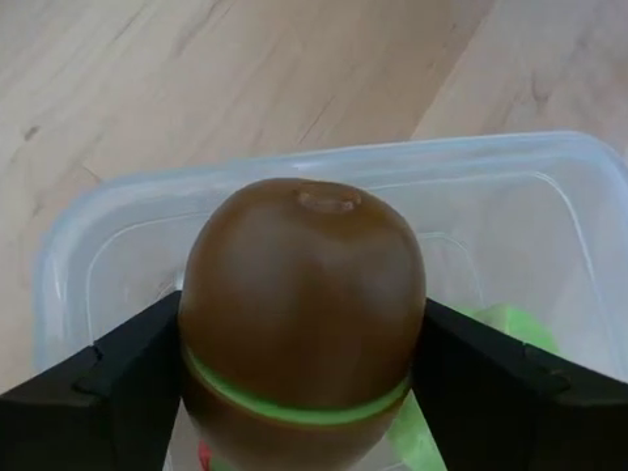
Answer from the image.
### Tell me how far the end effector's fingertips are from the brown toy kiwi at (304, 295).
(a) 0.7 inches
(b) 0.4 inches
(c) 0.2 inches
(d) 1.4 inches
d

